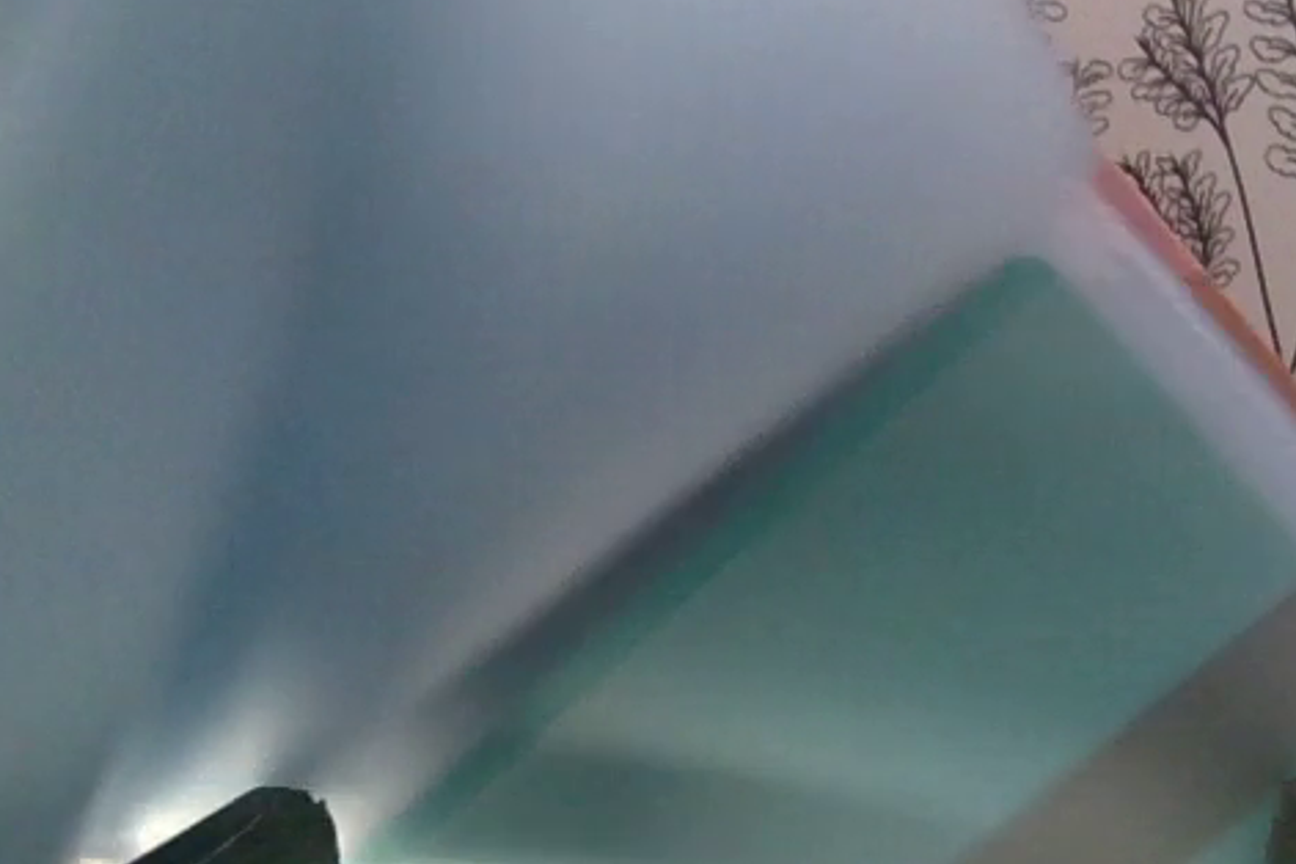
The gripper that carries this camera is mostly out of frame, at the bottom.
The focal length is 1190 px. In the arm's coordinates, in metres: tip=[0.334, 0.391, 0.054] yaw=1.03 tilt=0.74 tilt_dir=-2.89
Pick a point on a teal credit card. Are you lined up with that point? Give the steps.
Teal credit card: pixel (846, 824)
Where the gripper would land, going straight down: (993, 765)
Gap right in the picture ~ -0.016 m
Gap up in the picture ~ -0.008 m
Picture right, in the arm's axes = (cos(yaw), sin(yaw)) = (cos(1.03), sin(1.03)) = (0.515, 0.857)
Picture up, in the arm's axes = (-sin(yaw), cos(yaw)) = (-0.857, 0.515)
Move = gap right * picture right + gap up * picture up = -0.016 * (0.515, 0.857) + (-0.008) * (-0.857, 0.515) = (-0.001, -0.018) m
Target = tip + move = (0.334, 0.391) + (-0.001, -0.018) = (0.333, 0.373) m
Distance to move = sqrt((-0.001)**2 + (-0.018)**2) = 0.018 m
Lined up (within 0.02 m)? 0.018 < 0.02, so yes
